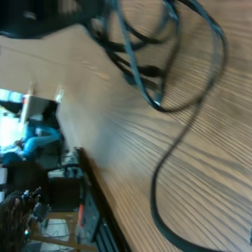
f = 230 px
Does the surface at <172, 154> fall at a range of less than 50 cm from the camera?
yes
